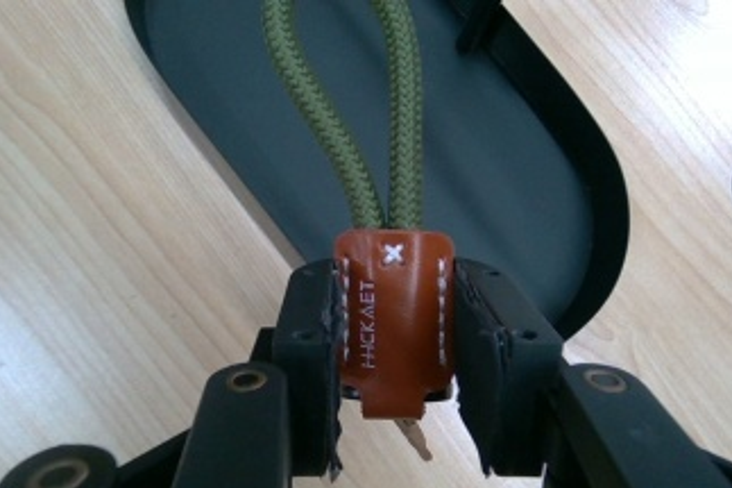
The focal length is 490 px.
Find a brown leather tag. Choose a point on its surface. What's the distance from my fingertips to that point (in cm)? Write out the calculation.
Where the fingertips would meet: pixel (391, 300), depth: about 11.2 cm
Brown leather tag: pixel (395, 264), depth: about 9.5 cm
Ahead = object depth - fingertip depth = 9.5 - 11.2 = -1.7 cm
Right of the fingertips: about -0.1 cm
Down from the fingertips: about -0.8 cm
Distance = sqrt(ahead^2 + right^2 + down^2) = sqrt((-1.7)^2 + (-0.1)^2 + (-0.8)^2) = 1.9 cm
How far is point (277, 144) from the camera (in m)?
0.258
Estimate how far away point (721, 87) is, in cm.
27.5
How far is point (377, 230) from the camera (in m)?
0.095
